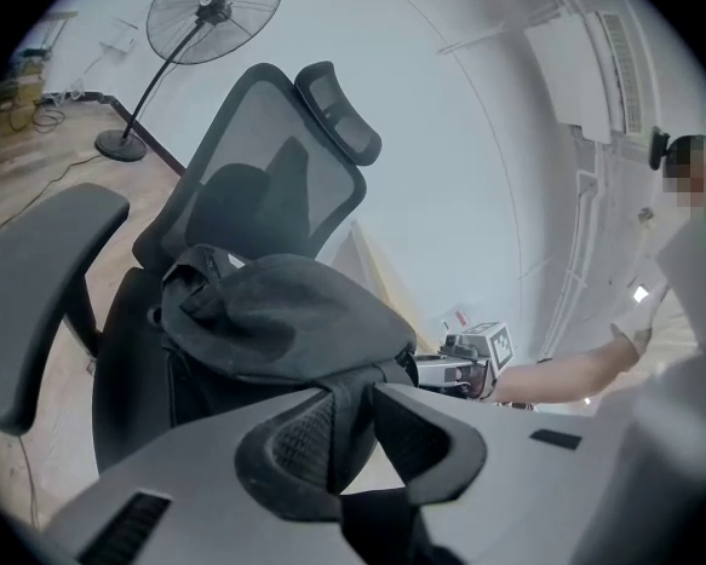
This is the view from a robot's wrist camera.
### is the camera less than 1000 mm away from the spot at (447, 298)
No.

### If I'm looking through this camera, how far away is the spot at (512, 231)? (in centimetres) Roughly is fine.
158 cm.

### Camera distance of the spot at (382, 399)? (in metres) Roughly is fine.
0.09 m.

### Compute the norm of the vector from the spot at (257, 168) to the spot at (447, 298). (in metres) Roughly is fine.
2.16 m.

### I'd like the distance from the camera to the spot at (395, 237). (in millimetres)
1522 mm.

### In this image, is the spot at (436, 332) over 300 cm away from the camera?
No.

